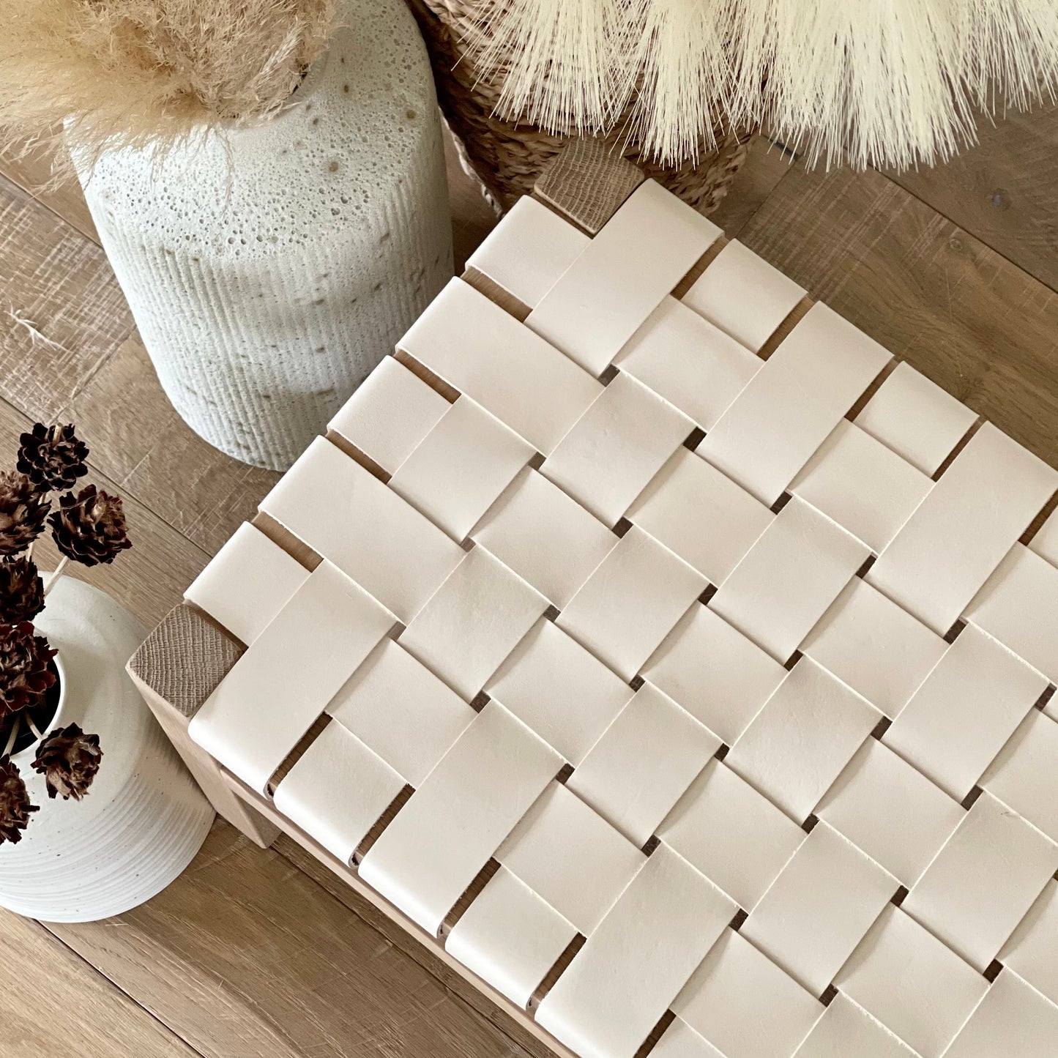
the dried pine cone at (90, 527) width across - 0.04 metres.
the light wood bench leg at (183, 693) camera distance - 1.00 metres.
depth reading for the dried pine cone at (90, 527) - 1.00 metres.
